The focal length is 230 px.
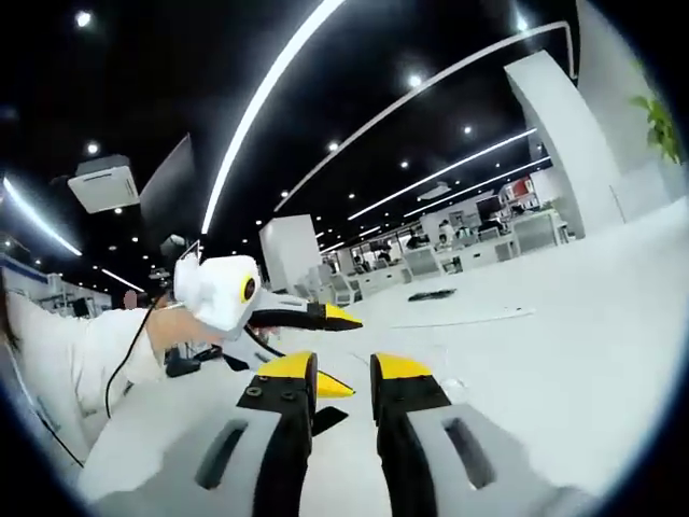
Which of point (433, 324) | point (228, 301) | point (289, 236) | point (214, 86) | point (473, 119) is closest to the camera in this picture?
point (228, 301)

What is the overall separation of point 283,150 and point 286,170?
550 millimetres

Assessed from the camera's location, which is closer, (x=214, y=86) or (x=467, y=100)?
(x=214, y=86)

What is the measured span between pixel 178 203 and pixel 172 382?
75.5 cm

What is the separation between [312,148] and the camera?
3.101 metres

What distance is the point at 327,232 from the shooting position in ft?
18.419

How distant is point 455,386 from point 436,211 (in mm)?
5597

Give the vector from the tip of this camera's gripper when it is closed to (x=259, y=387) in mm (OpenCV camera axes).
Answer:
(-44, -4, -53)

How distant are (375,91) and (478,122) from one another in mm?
1973

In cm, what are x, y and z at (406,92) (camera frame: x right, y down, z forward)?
(78.3, -201.3, 218.0)

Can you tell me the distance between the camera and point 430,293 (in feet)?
2.126

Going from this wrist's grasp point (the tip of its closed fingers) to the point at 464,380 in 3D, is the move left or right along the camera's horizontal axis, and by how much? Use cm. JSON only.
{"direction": "right", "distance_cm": 11.3}

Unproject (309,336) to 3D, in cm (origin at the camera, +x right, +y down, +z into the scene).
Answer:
(-8.9, 21.7, 58.3)

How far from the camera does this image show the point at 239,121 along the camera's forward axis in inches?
73.71

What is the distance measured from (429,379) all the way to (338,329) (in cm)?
18.3

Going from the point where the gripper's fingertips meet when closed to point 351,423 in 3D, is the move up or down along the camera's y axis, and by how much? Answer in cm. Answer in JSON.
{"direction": "down", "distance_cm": 10.1}

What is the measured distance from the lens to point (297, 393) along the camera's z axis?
73 millimetres

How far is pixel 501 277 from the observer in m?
0.550

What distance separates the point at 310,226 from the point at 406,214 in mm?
2338

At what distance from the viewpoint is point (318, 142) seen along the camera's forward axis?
9.858ft

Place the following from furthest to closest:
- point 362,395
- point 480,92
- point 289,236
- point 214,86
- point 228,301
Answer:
point 289,236, point 480,92, point 214,86, point 362,395, point 228,301

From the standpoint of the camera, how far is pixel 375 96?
7.361 ft

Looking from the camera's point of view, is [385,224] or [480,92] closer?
[480,92]

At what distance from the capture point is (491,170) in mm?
4096

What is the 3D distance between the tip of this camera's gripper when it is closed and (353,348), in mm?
298

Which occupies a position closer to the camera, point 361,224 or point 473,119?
point 473,119

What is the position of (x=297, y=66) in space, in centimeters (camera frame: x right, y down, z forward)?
(-44.6, -189.3, 164.7)
